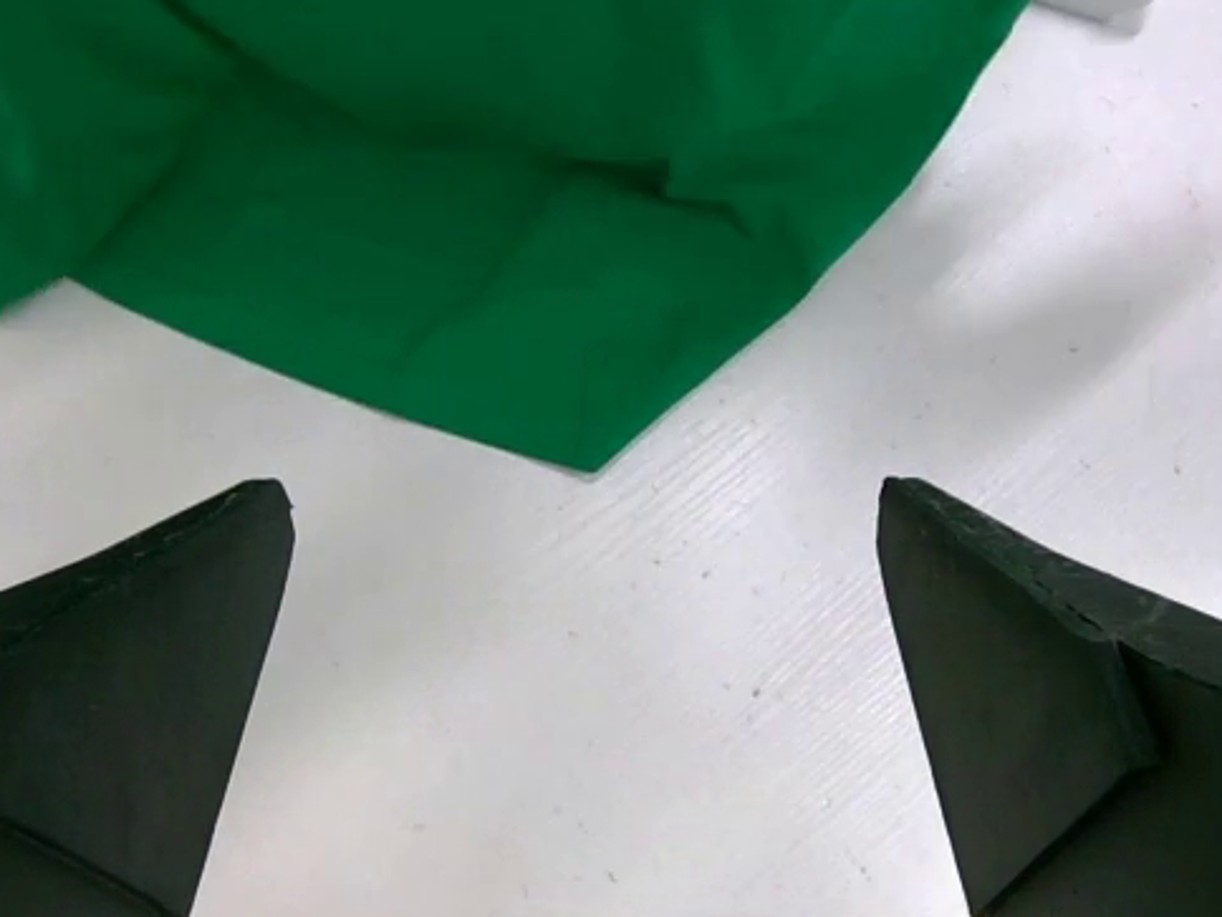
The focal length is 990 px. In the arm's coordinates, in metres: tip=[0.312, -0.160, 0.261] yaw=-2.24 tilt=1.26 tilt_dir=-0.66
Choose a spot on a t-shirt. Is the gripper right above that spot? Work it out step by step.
T-shirt: at (460, 94)
Going straight down, the gripper lands at: (630, 668)
Offset right in the picture ~ -0.063 m
Offset up in the picture ~ 0.214 m
Picture right, in the arm's axes = (cos(yaw), sin(yaw)) = (cos(-2.24), sin(-2.24)) = (-0.620, -0.784)
Picture up, in the arm's axes = (-sin(yaw), cos(yaw)) = (0.784, -0.620)
Move = offset right * picture right + offset up * picture up = -0.063 * (-0.620, -0.784) + 0.214 * (0.784, -0.620) = (0.207, -0.083) m
Target = tip + move = (0.312, -0.160) + (0.207, -0.083) = (0.519, -0.243) m
Distance to move = sqrt(0.207**2 + (-0.083)**2) = 0.223 m
Lined up (within 0.02 m)? 0.223 >= 0.02, so no
